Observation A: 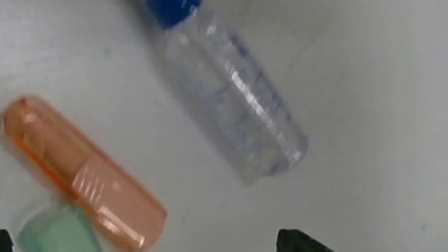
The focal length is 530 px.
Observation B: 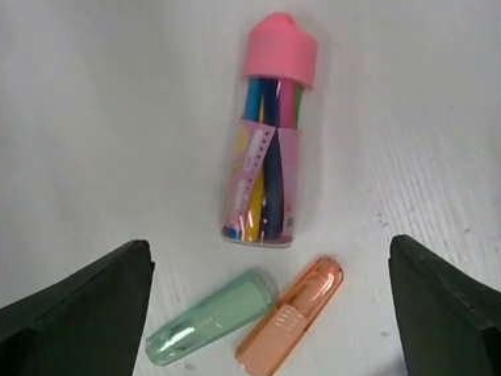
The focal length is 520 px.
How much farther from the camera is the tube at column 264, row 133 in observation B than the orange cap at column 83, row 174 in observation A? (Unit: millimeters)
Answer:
72 millimeters.
